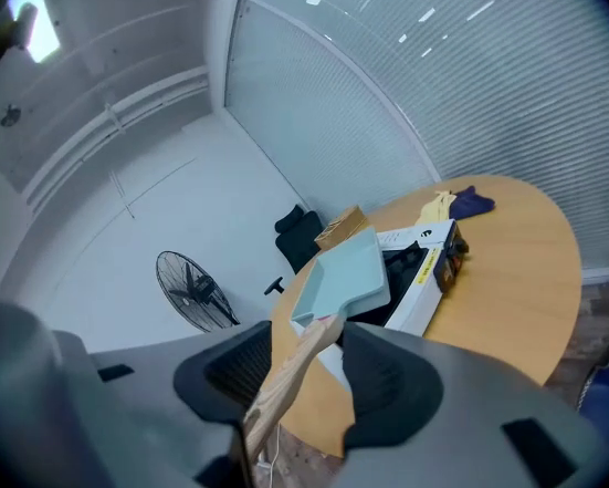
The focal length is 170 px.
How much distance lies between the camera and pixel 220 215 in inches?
56.80

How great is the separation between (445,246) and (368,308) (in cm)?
16.6

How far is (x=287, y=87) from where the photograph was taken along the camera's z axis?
2.546 feet

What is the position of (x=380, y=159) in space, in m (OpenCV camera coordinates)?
(0.394, -0.434, 0.750)

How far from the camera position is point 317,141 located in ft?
3.095

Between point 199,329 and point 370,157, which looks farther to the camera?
point 199,329

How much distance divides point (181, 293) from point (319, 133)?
1498 millimetres

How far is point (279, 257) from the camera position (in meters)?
1.588

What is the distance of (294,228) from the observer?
1511mm

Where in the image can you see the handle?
[293,375]

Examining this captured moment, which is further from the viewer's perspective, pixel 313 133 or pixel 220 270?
pixel 220 270

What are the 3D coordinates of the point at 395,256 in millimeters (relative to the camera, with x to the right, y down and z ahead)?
(158, 22, 267)

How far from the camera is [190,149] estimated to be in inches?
54.38

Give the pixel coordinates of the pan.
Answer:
(343,271)

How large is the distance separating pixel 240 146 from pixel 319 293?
1.796m

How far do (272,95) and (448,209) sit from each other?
123.0 cm

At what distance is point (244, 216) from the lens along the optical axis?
1.510 meters

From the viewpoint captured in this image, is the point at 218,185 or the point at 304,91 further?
the point at 218,185

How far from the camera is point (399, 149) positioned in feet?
2.117
